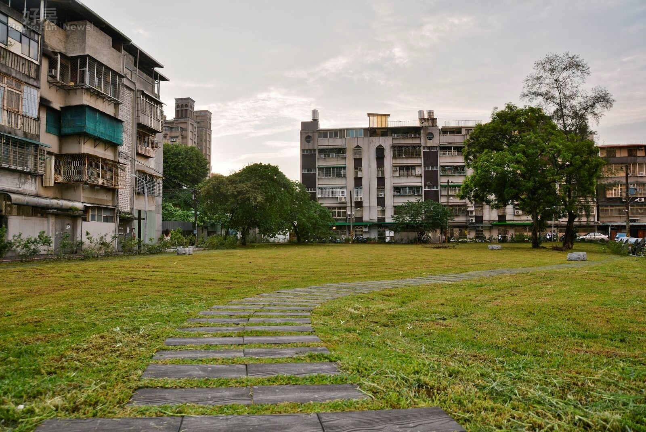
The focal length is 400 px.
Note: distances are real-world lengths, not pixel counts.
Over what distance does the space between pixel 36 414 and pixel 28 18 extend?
24109mm

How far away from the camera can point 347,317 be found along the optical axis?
18.9 feet

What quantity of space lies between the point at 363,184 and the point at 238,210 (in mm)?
29528

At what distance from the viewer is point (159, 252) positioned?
2605cm

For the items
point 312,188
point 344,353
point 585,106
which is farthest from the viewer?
point 312,188

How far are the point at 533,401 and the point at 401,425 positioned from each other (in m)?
1.04

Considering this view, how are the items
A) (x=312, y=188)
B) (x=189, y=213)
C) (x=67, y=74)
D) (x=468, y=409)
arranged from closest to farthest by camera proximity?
(x=468, y=409), (x=67, y=74), (x=189, y=213), (x=312, y=188)

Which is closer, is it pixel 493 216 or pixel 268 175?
pixel 268 175

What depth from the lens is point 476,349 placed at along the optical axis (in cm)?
405

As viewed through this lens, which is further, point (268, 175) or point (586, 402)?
point (268, 175)

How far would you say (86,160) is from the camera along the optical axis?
76.6ft

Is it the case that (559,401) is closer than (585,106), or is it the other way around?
(559,401)

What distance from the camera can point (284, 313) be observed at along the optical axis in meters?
6.04

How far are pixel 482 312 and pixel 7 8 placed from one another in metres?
23.1

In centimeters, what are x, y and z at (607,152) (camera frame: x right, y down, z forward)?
(4166, -930, 5919)

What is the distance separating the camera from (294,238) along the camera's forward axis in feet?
211

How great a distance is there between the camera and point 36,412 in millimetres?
2539

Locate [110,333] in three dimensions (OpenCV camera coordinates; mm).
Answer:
(-2394, 1326, 4559)

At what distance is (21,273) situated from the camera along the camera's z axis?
38.2 ft

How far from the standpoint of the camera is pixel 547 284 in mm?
9547

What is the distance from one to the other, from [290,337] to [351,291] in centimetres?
408

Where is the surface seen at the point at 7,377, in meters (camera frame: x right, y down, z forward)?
(-2.44, 1.25, 3.13)

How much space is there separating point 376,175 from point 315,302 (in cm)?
5646
